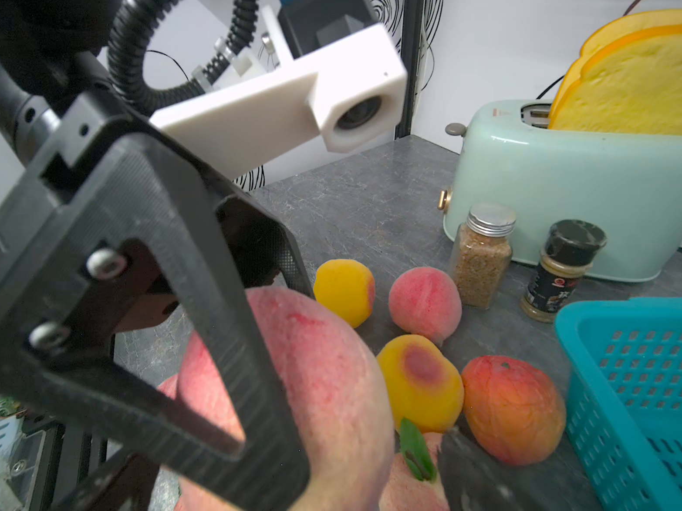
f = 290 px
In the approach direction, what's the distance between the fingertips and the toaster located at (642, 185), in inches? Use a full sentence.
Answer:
The axial distance from the jaws to the toaster located at (642, 185) is 8.5in.
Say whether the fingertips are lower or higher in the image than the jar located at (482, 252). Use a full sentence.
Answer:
In the image, the fingertips appear lower than the jar located at (482, 252).
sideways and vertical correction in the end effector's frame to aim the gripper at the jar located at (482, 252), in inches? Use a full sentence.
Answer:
The sideways and vertical offset from the gripper's axis to the jar located at (482, 252) is 7.5in right and 2.1in down.
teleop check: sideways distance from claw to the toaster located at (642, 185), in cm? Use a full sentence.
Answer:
Measured sideways from the fingers, the position of the toaster located at (642, 185) is 32.8cm right.
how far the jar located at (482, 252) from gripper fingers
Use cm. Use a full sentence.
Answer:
The distance separating the jar located at (482, 252) from the fingertips is 28.9cm.
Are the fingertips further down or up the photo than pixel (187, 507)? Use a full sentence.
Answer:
In the photo, the fingertips appear further up.
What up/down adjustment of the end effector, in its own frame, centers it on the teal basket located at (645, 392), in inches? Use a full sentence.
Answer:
The up/down offset of the teal basket located at (645, 392) from the tool axis, in the gripper's own frame, is 4.6in down.
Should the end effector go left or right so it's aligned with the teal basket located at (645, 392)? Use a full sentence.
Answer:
To bring the tool in line with the teal basket located at (645, 392), nudge it right.
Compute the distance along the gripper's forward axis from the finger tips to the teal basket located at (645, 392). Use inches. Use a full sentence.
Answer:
The forward offset of the teal basket located at (645, 392) from the gripper's fingertips along the gripper's pointing direction is 4.1in.
